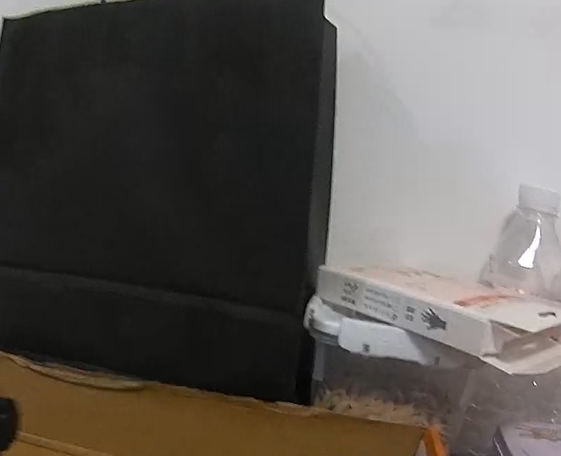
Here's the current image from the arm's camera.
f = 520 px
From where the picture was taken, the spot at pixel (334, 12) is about 0.40 m away.
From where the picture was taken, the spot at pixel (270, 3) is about 0.29 m away.
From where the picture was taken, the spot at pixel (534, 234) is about 0.36 m away.
